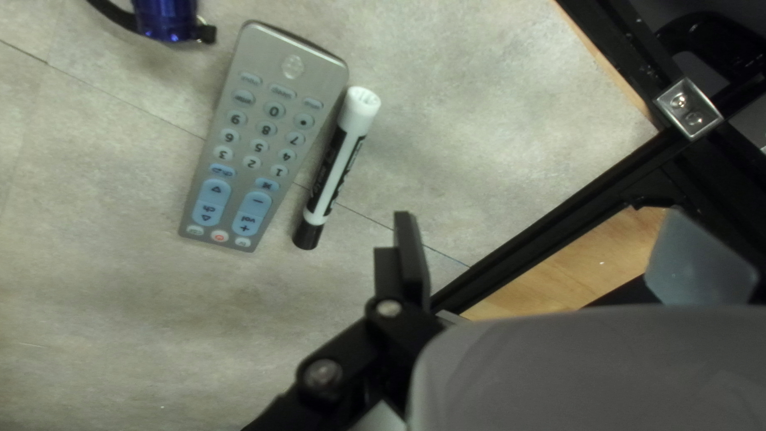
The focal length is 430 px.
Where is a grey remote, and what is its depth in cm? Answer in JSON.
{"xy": [267, 136], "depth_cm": 21.3}
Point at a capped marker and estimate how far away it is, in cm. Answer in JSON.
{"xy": [334, 167], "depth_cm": 24.3}
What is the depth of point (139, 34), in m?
0.185
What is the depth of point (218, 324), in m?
0.381
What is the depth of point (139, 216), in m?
0.280
